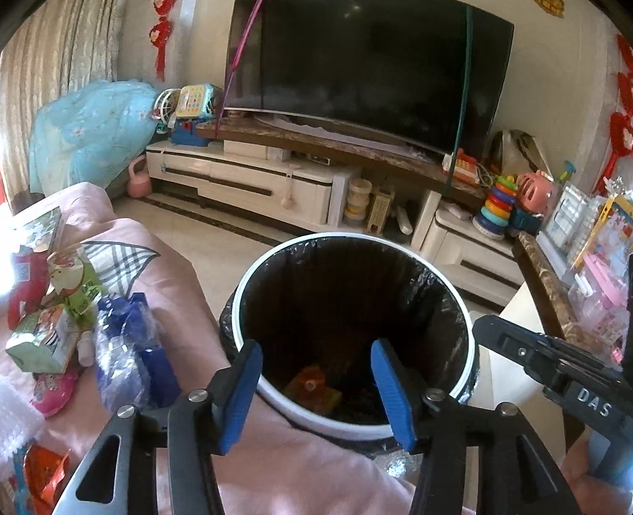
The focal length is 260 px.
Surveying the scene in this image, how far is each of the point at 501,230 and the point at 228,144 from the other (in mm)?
1168

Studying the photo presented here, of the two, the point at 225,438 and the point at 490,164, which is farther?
the point at 490,164

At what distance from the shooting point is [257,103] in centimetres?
107.8

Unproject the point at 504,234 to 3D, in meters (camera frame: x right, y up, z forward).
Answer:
(0.766, 0.111, 0.869)

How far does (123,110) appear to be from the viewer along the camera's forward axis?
100.9 cm

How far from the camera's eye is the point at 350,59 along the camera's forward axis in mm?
811

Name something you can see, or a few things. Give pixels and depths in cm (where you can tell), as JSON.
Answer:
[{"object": "pink cover", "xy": [296, 484]}, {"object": "television", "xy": [368, 60], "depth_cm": 79.0}, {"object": "black bag", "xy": [431, 281]}, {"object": "crumpled blue wrapper", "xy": [131, 348]}, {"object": "red packet", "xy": [27, 281]}, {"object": "trash bin", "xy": [453, 293]}]

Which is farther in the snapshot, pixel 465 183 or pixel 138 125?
pixel 138 125

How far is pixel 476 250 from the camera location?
33.50 inches

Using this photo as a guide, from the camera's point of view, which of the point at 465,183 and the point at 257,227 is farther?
the point at 257,227

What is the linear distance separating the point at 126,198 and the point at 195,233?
724mm

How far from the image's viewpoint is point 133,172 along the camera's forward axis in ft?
3.926

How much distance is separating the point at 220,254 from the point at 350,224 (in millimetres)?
532

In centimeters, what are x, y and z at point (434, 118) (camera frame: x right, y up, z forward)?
(44.5, 54.1, 82.7)

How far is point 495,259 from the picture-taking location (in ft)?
2.795

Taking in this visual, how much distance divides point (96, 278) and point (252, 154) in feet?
3.072

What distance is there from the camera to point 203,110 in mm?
1077

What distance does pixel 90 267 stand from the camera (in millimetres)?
204
